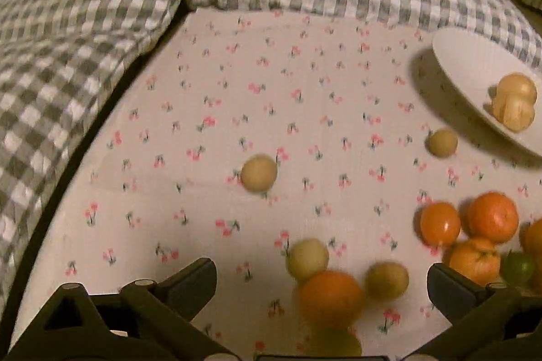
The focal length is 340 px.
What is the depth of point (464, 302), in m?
0.10
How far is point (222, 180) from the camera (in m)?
0.26
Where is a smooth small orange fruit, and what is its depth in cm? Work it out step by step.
Position in the image: (439, 218)
Edge pixels: (440, 201), (440, 246)
Apparent span = 246 - 201 = 45 px
True span ≈ 3.3 cm
Depth = focal length · true span / apparent span = 340 · 3.3 / 45 = 24.9 cm
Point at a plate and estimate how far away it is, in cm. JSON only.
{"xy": [474, 64], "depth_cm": 38.5}
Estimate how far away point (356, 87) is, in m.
0.35
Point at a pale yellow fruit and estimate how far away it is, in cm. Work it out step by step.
Position in the image: (308, 259)
Edge pixels: (287, 269), (326, 247)
Apparent span = √((326 - 287)² + (269 - 247)²) = 45 px
True span ≈ 2.9 cm
Depth = focal length · true span / apparent span = 340 · 2.9 / 45 = 21.9 cm
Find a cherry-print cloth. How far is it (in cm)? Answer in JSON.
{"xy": [343, 99], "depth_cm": 33.3}
